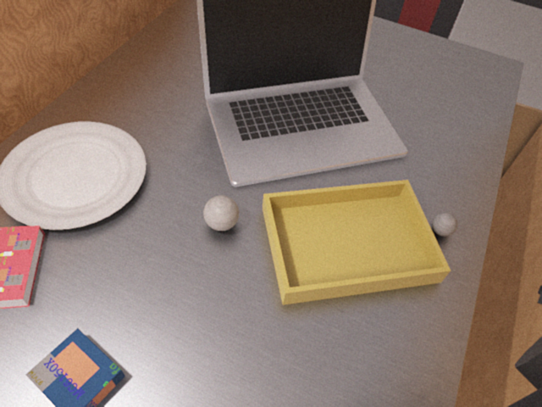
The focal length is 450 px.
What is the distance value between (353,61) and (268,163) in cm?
32.1

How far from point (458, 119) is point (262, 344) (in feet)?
2.090

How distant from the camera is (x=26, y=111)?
900 mm

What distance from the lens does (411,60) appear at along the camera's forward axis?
106.3cm

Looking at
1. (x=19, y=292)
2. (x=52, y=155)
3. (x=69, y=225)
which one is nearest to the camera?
(x=19, y=292)

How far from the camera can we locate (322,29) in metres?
0.882

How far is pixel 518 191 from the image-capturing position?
1.150 m

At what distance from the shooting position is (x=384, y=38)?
111.1 cm

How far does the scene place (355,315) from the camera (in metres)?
0.662

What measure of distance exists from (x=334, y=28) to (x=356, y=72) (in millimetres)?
120

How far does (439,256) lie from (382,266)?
0.087 meters

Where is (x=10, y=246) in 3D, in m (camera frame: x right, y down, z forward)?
(-0.384, 0.063, 0.662)

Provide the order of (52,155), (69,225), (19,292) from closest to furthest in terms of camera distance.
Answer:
(19,292) → (69,225) → (52,155)

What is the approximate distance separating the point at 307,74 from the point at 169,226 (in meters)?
0.445

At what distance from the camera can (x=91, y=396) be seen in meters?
0.544

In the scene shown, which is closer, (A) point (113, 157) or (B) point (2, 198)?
(B) point (2, 198)

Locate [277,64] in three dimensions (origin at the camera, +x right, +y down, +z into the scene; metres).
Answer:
(0.013, -0.280, 0.906)

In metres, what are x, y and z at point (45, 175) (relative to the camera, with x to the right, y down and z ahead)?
(-0.389, -0.049, 0.773)

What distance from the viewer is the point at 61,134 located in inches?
32.36

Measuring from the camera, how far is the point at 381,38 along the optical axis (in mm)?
1111

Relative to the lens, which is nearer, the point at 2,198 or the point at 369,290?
the point at 369,290

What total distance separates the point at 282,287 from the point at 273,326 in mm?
55

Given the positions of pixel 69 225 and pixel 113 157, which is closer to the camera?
pixel 69 225
